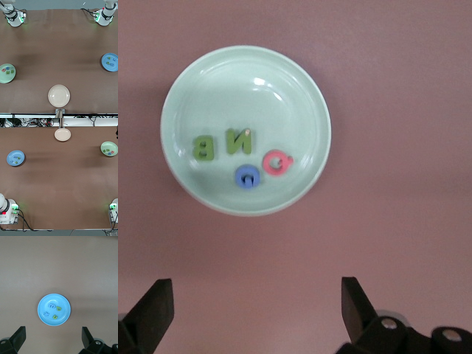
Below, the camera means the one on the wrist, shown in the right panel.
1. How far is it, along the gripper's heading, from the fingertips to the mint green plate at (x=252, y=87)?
19.2 centimetres.
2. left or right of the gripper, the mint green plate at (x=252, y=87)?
Left.
